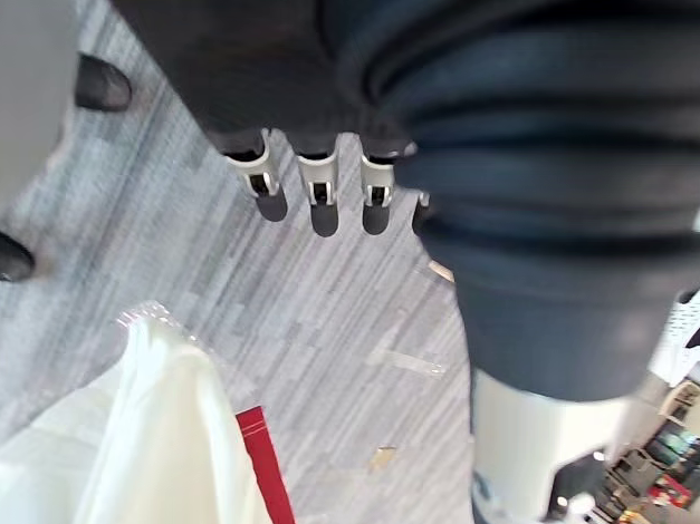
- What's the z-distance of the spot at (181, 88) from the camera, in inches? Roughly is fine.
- 3 in from the camera.
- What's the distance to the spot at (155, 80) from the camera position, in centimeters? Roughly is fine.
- That's 55 cm.
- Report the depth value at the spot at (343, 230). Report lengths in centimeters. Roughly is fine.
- Approximately 76 cm.
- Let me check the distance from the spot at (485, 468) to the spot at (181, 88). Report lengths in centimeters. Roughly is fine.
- I get 11 cm.
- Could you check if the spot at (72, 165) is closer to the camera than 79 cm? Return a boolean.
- True
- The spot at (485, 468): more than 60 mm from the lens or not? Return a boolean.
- True
